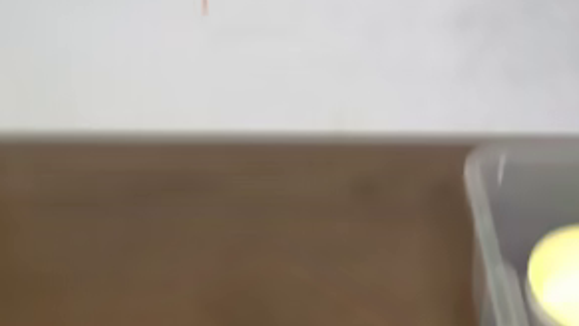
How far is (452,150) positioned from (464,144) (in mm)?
18

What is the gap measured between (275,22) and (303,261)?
0.270 metres

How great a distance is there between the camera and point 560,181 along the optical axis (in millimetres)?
510

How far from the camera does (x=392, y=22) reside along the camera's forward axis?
0.704 metres

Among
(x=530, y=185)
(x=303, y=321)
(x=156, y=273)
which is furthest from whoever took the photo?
(x=156, y=273)

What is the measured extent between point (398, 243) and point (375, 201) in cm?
6.9

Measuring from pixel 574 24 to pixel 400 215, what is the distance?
0.268 meters

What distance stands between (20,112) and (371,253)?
19.68 inches

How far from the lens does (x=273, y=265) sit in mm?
617

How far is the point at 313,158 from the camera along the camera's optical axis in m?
0.758

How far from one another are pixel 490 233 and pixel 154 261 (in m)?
0.341

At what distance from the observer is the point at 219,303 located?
0.581m

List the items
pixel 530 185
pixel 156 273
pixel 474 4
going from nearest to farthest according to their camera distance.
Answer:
pixel 530 185 → pixel 156 273 → pixel 474 4

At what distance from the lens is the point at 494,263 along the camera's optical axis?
40.7 cm

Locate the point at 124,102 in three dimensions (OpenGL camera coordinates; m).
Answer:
(-0.204, 0.074, -0.808)

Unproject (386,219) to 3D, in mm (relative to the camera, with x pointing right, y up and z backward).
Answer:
(99, -58, -656)

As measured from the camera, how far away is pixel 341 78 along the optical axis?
2.454ft

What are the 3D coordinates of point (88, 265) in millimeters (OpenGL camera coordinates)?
(-200, -103, -639)

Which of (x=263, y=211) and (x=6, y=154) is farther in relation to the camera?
(x=6, y=154)

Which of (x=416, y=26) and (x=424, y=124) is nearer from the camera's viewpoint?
(x=416, y=26)

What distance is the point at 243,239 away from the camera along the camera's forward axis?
651 millimetres

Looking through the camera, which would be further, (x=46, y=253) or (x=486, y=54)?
(x=486, y=54)

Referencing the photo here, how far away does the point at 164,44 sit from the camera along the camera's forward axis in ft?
2.480
